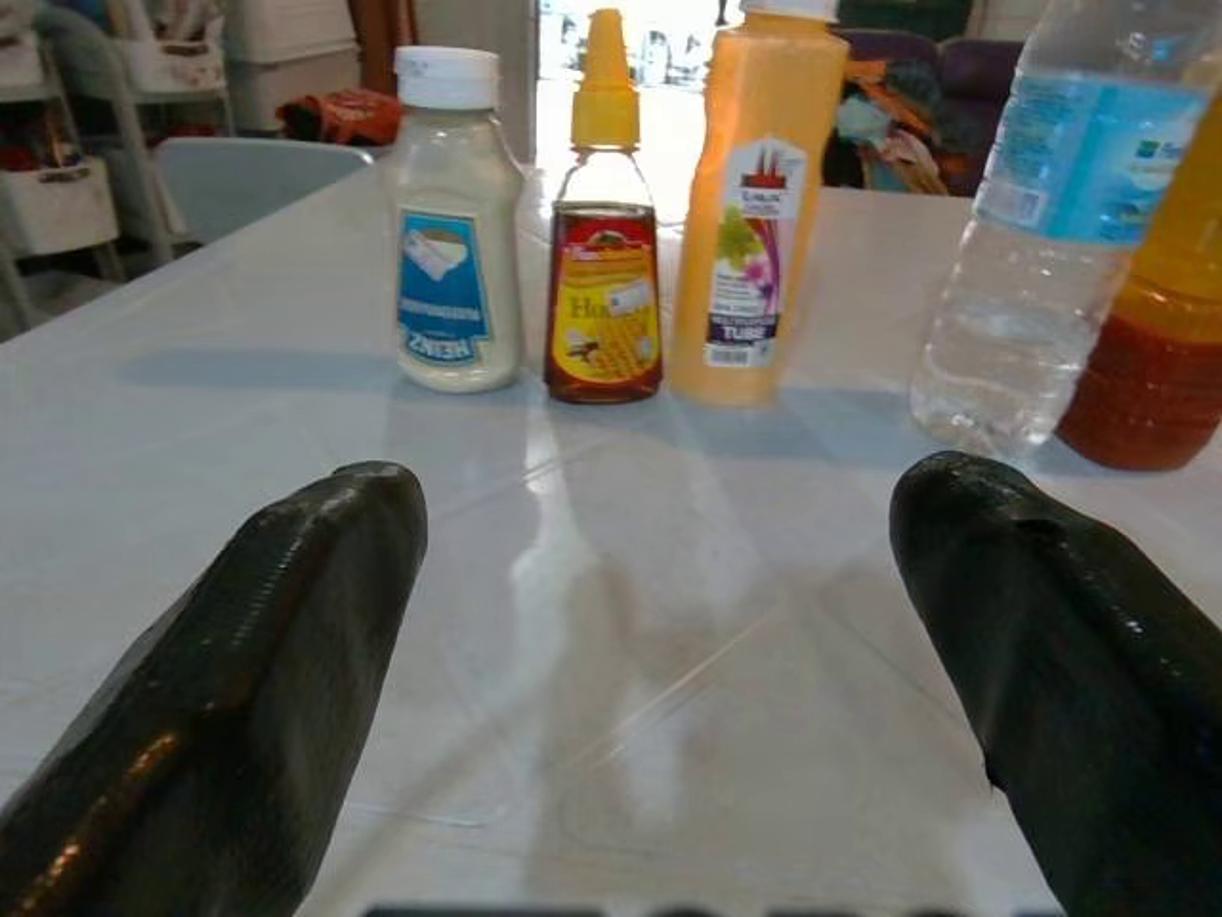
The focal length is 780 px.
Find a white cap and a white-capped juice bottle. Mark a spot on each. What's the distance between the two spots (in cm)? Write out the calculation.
White cap: pixel (440, 77), depth ≈ 29.2 cm
White-capped juice bottle: pixel (778, 65), depth ≈ 28.7 cm
Gap in the image plane ≈ 12.6 cm
Depth gap = 29.2 - 28.7 = 0.5 cm
Straight-line distance = √(gap in the image plane² + depth gap²) = √(12.6² + 0.5²) = 12.6 cm
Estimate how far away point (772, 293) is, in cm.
33.2
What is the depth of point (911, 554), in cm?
9.9
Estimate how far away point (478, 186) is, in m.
0.31
